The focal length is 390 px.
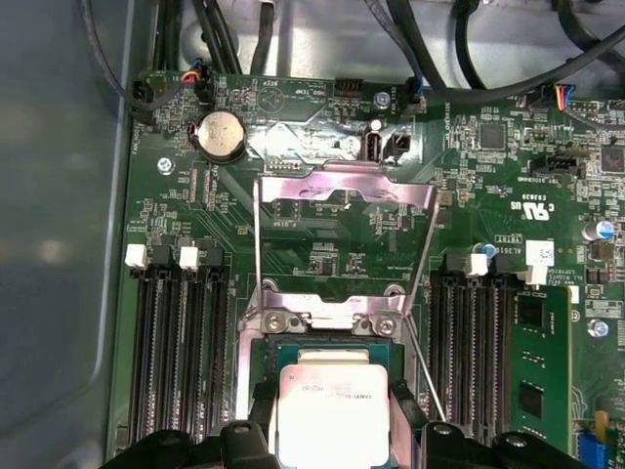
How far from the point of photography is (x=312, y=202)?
171 mm

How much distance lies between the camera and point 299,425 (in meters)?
0.15

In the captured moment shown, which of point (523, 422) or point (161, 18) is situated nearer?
point (523, 422)

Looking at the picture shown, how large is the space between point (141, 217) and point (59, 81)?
61 millimetres

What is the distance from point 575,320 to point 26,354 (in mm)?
211

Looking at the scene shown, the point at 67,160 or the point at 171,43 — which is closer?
the point at 67,160

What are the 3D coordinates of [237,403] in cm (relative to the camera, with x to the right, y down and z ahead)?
(-3.0, 6.9, 16.1)

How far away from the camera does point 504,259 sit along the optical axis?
0.508ft

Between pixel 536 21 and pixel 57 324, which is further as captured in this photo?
pixel 536 21

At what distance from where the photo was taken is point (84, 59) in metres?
0.14

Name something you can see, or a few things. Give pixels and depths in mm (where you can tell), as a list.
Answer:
- green memory module [537,362]: 150 mm
- coin battery [220,133]: 166 mm
- cpu cover [294,187]

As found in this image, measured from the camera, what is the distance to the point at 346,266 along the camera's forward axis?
16.9 cm

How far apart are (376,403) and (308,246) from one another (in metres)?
0.07

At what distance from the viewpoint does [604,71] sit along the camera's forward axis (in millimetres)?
193

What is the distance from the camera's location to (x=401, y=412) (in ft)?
0.43

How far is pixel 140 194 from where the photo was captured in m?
0.17

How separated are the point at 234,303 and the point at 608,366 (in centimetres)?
16.8

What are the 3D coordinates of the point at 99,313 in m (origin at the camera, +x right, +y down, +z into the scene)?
(-0.085, 0.030, 0.154)
